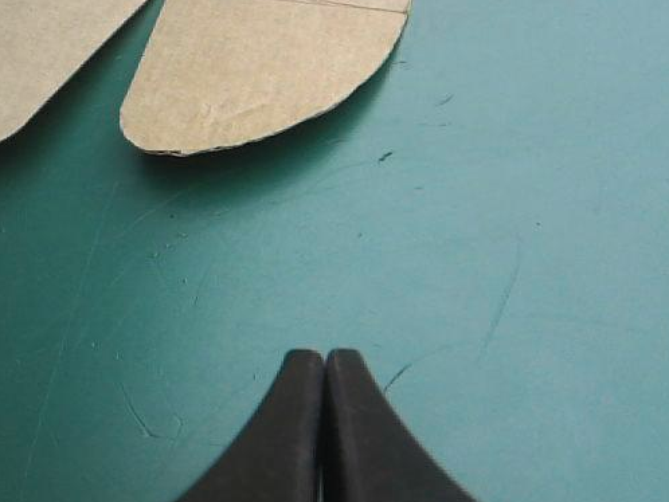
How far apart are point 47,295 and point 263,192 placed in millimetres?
79

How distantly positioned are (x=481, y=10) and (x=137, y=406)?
183mm

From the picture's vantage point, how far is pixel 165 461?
0.661ft

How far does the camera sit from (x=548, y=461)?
19.7 cm

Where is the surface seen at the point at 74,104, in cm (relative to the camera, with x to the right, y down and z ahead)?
(-9.6, -5.5, 24.3)

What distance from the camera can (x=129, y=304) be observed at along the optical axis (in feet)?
0.71

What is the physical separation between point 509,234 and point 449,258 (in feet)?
0.07

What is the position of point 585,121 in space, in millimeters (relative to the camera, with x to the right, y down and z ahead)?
(86, -45, 231)

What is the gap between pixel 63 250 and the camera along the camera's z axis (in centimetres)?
22.5

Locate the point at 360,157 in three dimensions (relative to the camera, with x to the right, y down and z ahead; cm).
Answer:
(0.9, -3.3, 23.0)

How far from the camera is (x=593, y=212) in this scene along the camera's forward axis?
221mm

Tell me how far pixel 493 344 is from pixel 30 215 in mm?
162

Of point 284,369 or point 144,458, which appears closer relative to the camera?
point 284,369

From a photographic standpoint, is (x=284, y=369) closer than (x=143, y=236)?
Yes

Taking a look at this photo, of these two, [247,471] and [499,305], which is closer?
[247,471]

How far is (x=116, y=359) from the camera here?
0.695 feet

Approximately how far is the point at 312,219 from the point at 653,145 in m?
0.12

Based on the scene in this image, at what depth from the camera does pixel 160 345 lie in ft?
0.70

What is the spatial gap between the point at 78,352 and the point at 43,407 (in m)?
0.02

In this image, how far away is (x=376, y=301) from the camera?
0.21 meters

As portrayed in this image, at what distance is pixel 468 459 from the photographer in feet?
0.65
